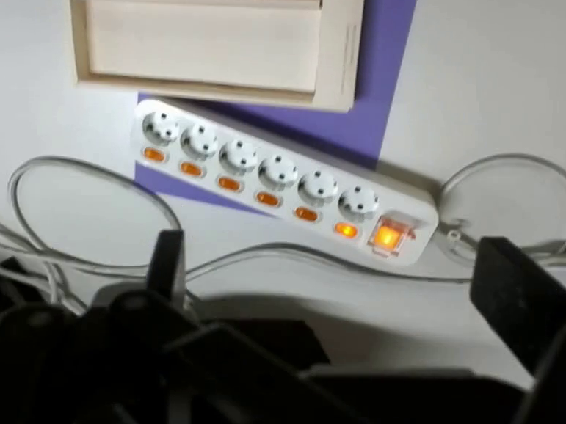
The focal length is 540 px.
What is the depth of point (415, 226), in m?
0.52
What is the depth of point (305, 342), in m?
0.62
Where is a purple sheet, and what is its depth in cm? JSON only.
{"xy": [347, 133], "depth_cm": 53.6}
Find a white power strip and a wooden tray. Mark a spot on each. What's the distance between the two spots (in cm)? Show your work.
White power strip: at (360, 208), depth ≈ 53.5 cm
Wooden tray: at (236, 26), depth ≈ 51.6 cm
Offset in the image plane ≈ 21.4 cm
Depth offset = 53.5 - 51.6 = 1.9 cm
Straight-line distance = √(offset in the image plane² + depth offset²) = √(21.4² + 1.9²) = 21.5 cm
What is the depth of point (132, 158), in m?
0.60
